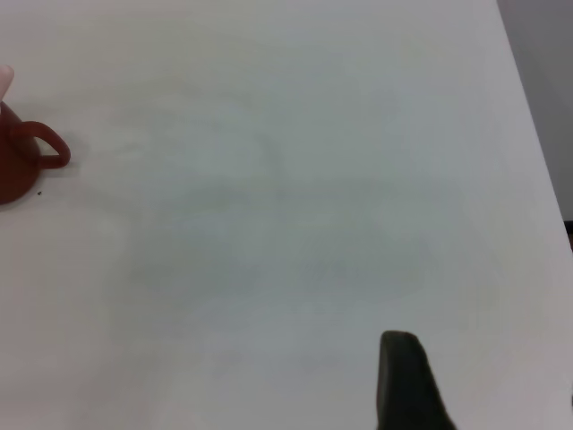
Looking at pixel (325, 163) and pixel (169, 319), what sits nearer the lens is pixel (169, 319).
The z-distance from the camera to pixel (523, 381) is 47 centimeters.
The camera sees pixel (173, 52) at a depth of 66 centimeters.
Measured in 3D, the distance from pixel (164, 313) to pixel (173, 52) is 33 centimeters.
Between pixel (457, 88) and pixel (164, 313), the nearer to the camera turns out to be pixel (164, 313).
